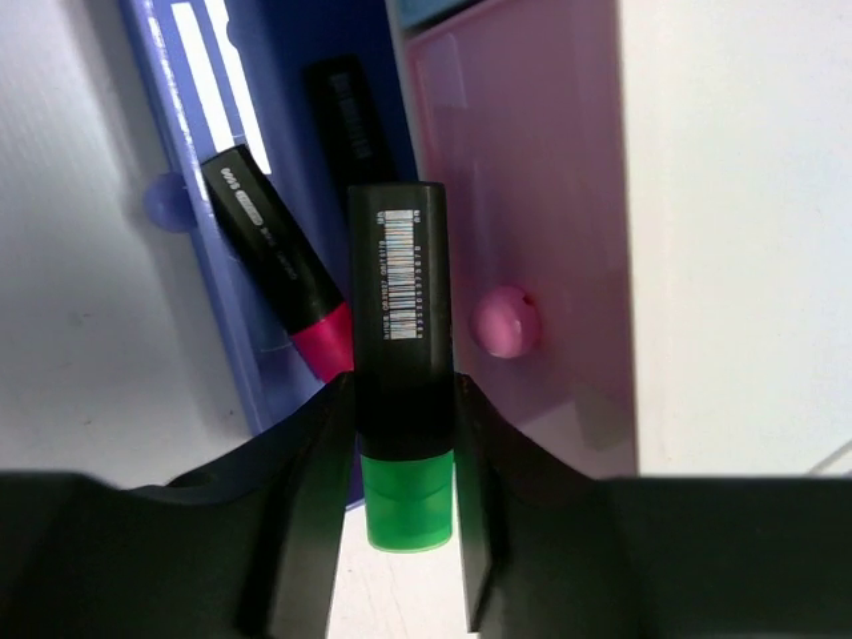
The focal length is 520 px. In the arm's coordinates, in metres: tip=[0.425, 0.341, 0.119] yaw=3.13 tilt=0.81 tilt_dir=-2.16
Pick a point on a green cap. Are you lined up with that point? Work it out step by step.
Green cap: at (406, 493)
Spot straight below the gripper: (404, 385)
Gap right in the image ≈ -0.009 m
Gap up in the image ≈ -0.023 m
Image right, in the arm's axes = (cos(yaw), sin(yaw)) = (cos(3.13), sin(3.13)) = (-1.000, 0.012)
Image up, in the arm's axes = (-sin(yaw), cos(yaw)) = (-0.012, -1.000)
Move = gap right · image right + gap up · image up = -0.009 · (-1.000, 0.012) + (-0.023) · (-0.012, -1.000) = (0.009, 0.023) m
New position = tip + move = (0.425, 0.341) + (0.009, 0.023) = (0.434, 0.364) m
Distance to move = √(0.009² + 0.023²) = 0.025 m
Lined up (within 0.02 m)? 0.025 ≥ 0.02, so no
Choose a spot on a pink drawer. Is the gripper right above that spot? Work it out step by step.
Pink drawer: at (515, 76)
Spot straight below the gripper: (404, 385)
Gap right in the image ≈ 0.008 m
Gap up in the image ≈ 0.076 m
Image right, in the arm's axes = (cos(yaw), sin(yaw)) = (cos(3.13), sin(3.13)) = (-1.000, 0.012)
Image up, in the arm's axes = (-sin(yaw), cos(yaw)) = (-0.012, -1.000)
Move = gap right · image right + gap up · image up = 0.008 · (-1.000, 0.012) + 0.076 · (-0.012, -1.000) = (-0.009, -0.076) m
New position = tip + move = (0.425, 0.341) + (-0.009, -0.076) = (0.416, 0.265) m
Distance to move = √((-0.009)² + (-0.076)²) = 0.077 m
Lined up (within 0.02 m)? 0.077 ≥ 0.02, so no
